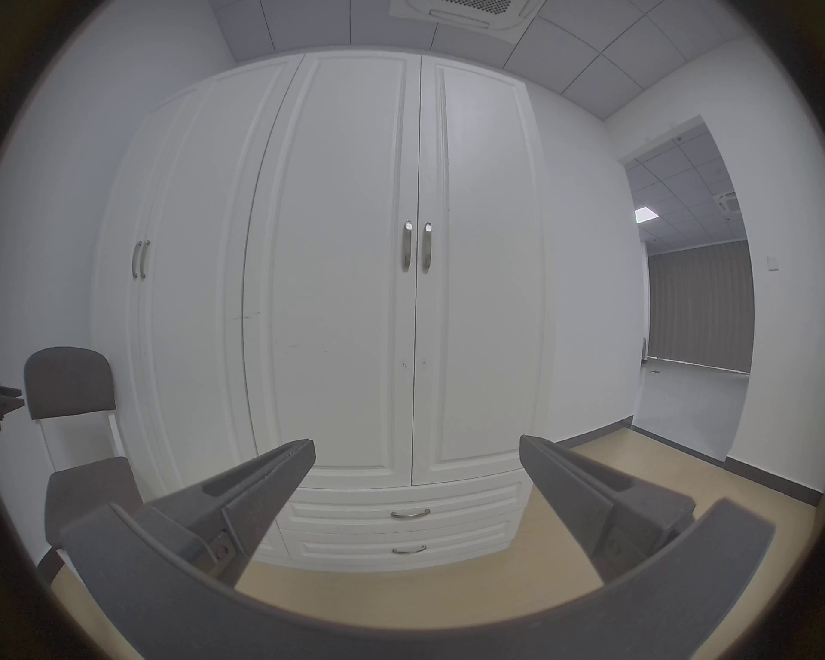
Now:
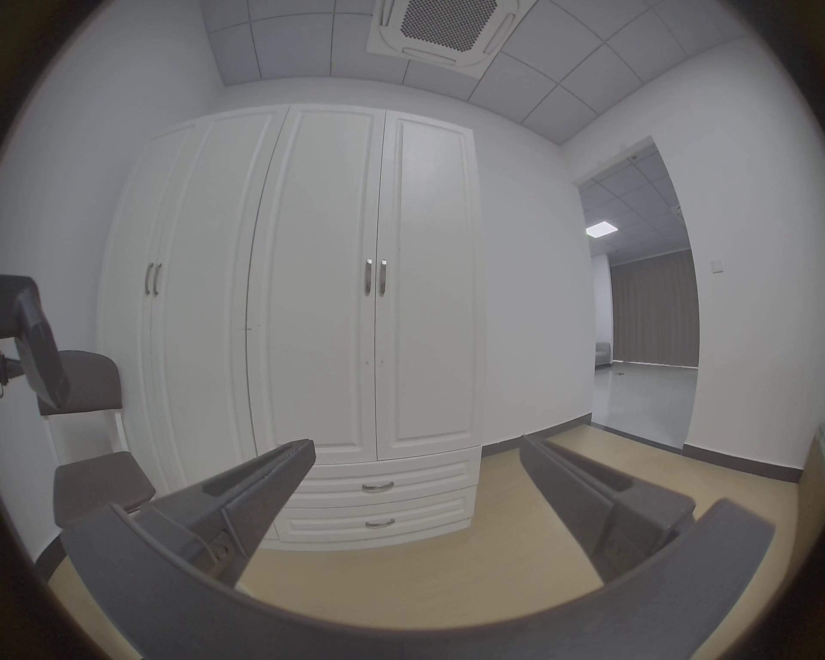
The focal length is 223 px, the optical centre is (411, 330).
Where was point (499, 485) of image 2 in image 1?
[538, 498]
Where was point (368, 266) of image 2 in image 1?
[406, 232]
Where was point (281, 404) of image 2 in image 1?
[290, 416]
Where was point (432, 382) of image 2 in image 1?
[487, 390]
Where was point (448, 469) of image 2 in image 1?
[496, 493]
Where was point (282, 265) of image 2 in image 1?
[291, 233]
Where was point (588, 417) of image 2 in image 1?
[629, 419]
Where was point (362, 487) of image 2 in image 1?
[392, 515]
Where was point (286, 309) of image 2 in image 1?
[295, 291]
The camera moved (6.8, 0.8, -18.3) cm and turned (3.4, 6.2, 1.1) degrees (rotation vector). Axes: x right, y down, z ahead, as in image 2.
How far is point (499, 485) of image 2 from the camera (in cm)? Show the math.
Same point in image 1: (538, 498)
Lens distortion: too large to triangulate
Depth ≈ 107.4 cm
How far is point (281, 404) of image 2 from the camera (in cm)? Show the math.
Same point in image 1: (290, 416)
Lens distortion: too large to triangulate
Depth ≈ 60.3 cm
